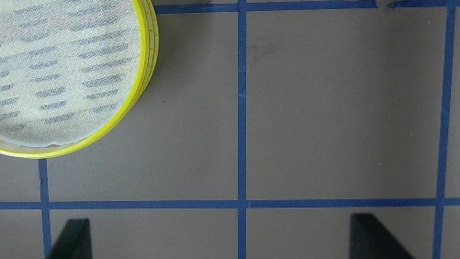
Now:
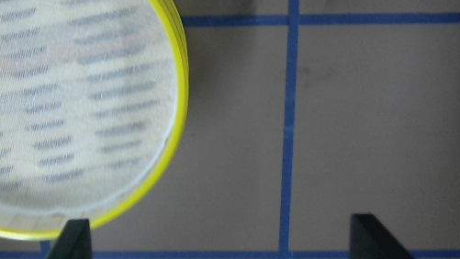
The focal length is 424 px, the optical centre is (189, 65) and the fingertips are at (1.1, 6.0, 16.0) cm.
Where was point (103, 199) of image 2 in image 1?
[87, 134]
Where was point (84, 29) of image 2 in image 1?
[76, 5]
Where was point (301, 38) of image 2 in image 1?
[249, 21]
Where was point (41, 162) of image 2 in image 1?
[42, 107]
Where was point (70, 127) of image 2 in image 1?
[63, 79]
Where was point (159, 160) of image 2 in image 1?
[128, 96]
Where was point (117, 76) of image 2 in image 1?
[99, 40]
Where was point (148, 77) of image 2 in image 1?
[122, 40]
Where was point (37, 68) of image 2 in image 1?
[40, 34]
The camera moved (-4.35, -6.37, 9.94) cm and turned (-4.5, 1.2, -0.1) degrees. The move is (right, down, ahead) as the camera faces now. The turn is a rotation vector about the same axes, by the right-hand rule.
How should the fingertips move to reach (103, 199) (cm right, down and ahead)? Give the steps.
In image 1: (87, 134)
Lens distortion: small
Without the rotation = (87, 134) rotated by (4.5, -1.2, 0.1) degrees = (78, 100)
Shift in y = 100 - 199 = -99 px
Pixels from centre = 100 - 65 = 35 px
Depth = (focal length * move down - pixels from centre * move ahead) / shift = (424 * (-6.37) - 35 * 9.94) / (-99) = (-2700.88 - 347.9) / (-99) = -3048.78 / (-99) = 30.8 cm
Right of the camera = (x - centre x) * depth / focal length = (103 - 189) * 30.8 / 424 = -6.2 cm
Down from the camera = (y - centre y) * depth / focal length = (199 - 65) * 30.8 / 424 = 9.7 cm
From the fingertips = (right, down, depth) - fingertips = (-6.2, 9.7, 30.8) - (1.1, 6.0, 16.0) = (-7.3, 3.7, 14.8) cm
Between the fingers? no
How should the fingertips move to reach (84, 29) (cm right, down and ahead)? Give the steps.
In image 1: (76, 5)
Lens distortion: small
Without the rotation = (76, 5) rotated by (4.5, -1.2, 0.1) degrees = (65, -30)
Shift in y = -30 - 29 = -59 px
Pixels from centre = -30 - 65 = -95 px
Depth = (focal length * move down - pixels from centre * move ahead) / shift = (424 * (-6.37) - (-95) * 9.94) / (-59) = (-2700.88 - (-944.3)) / (-59) = -1756.58 / (-59) = 29.8 cm
Right of the camera = (x - centre x) * depth / focal length = (84 - 189) * 29.8 / 424 = -7.4 cm
Down from the camera = (y - centre y) * depth / focal length = (29 - 65) * 29.8 / 424 = -2.5 cm
From the fingertips = (right, down, depth) - fingertips = (-7.4, -2.5, 29.8) - (1.1, 6.0, 16.0) = (-8.5, -8.5, 13.8) cm
Between the fingers? no
